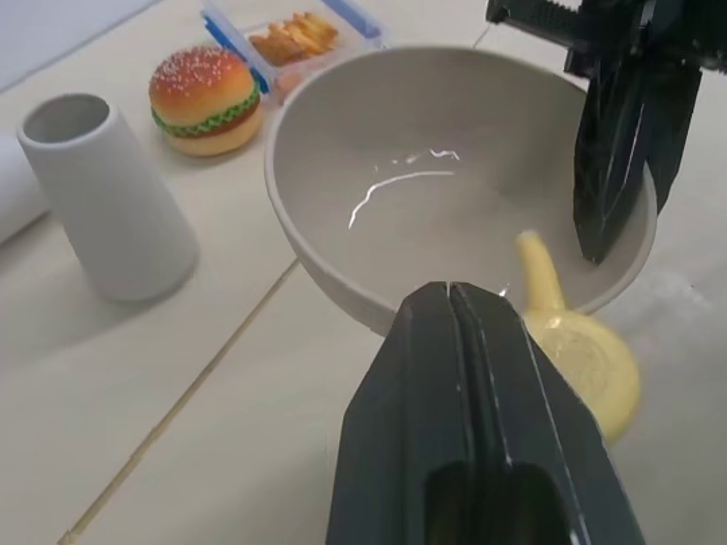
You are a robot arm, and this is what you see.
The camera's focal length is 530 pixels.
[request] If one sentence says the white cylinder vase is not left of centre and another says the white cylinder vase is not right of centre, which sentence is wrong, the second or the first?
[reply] the first
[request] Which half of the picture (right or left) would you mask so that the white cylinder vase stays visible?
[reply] right
